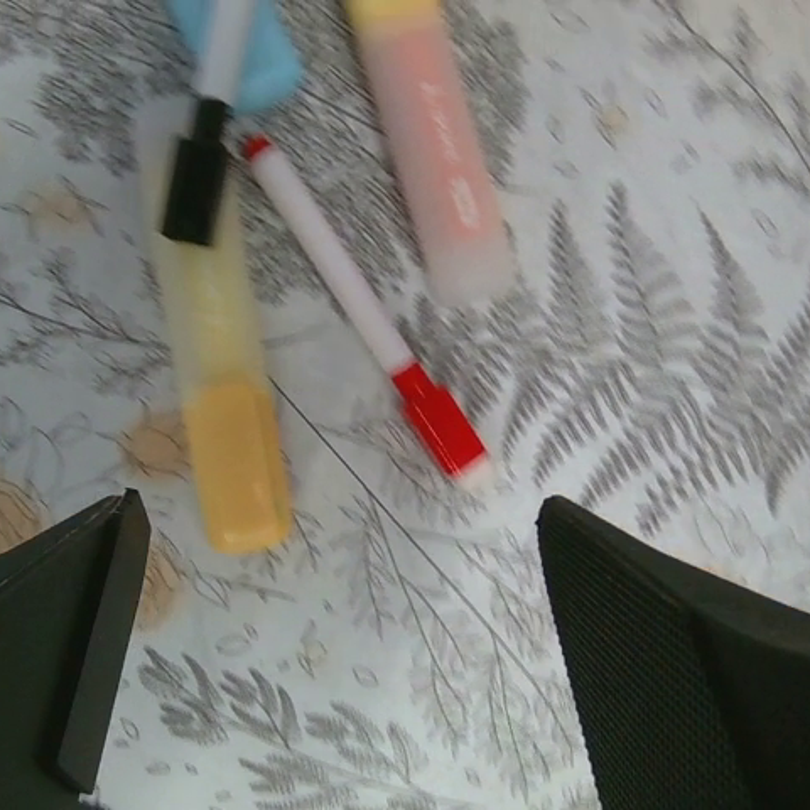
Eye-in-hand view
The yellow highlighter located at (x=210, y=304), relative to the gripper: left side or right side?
left
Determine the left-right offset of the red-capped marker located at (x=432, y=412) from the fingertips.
2.5 cm to the right
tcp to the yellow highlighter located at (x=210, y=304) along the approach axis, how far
5.7 cm
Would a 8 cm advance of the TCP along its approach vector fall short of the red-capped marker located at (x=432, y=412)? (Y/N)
N
